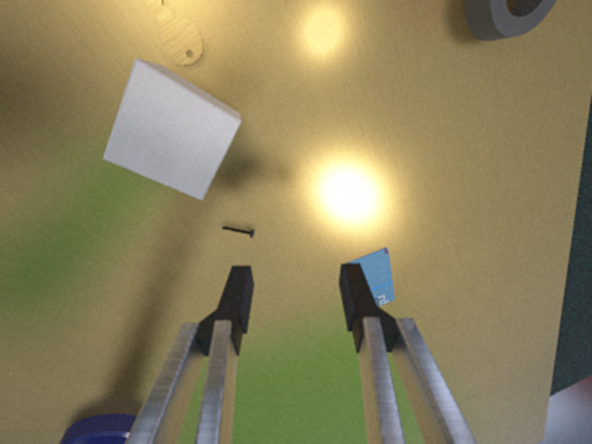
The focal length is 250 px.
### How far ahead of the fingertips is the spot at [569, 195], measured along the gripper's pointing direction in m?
I'd say 0.143 m.

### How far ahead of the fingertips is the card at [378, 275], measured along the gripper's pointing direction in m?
I'd say 0.086 m.

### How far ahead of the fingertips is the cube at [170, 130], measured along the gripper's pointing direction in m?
I'd say 0.029 m.

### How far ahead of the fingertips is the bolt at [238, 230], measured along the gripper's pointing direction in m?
I'd say 0.065 m.

